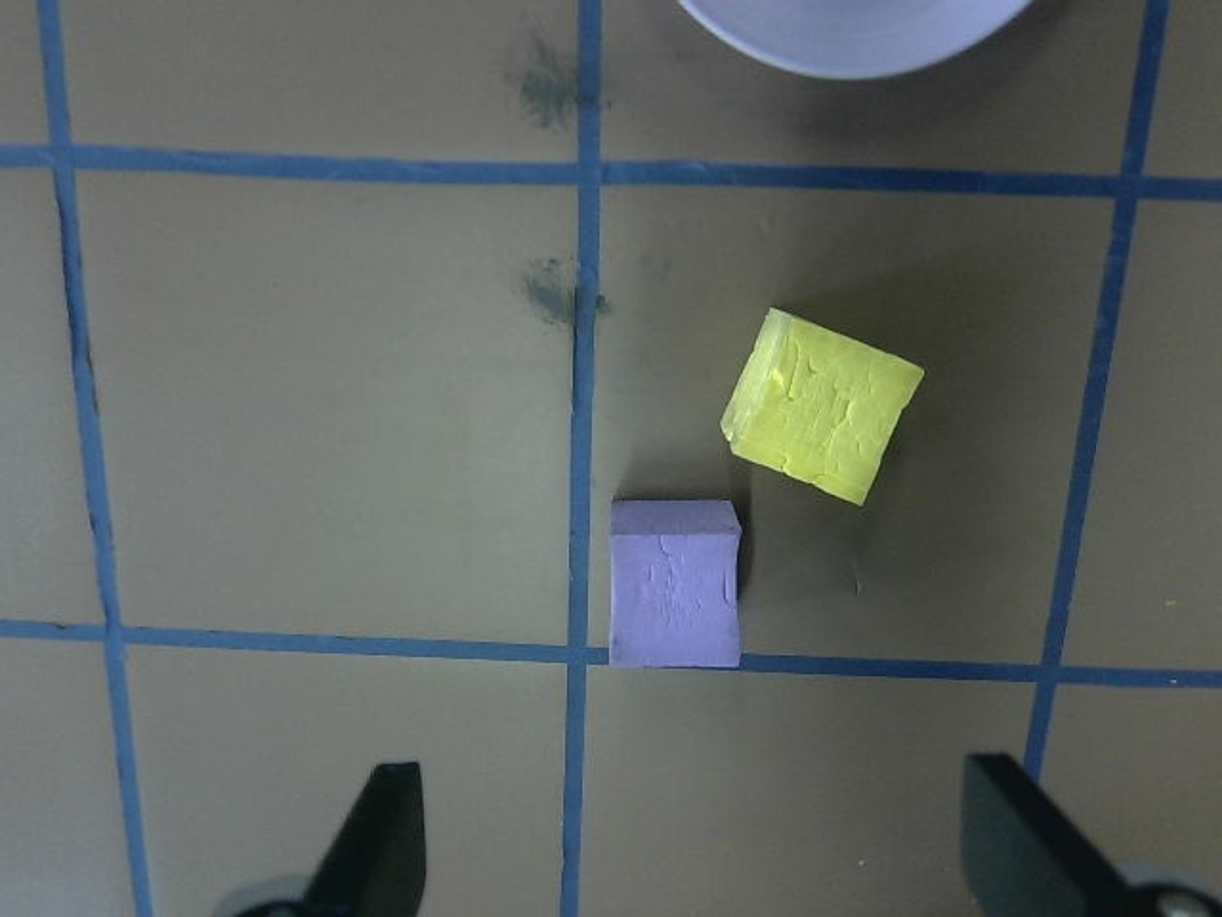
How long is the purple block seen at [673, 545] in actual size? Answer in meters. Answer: 0.075 m
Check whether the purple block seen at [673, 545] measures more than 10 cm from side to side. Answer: no
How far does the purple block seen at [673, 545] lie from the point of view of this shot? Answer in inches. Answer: 14.8 in
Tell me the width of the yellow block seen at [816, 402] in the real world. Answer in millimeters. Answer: 70 mm
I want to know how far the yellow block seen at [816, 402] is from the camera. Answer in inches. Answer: 14.2 in
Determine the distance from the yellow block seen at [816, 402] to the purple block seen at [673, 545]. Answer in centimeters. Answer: 8.5 cm
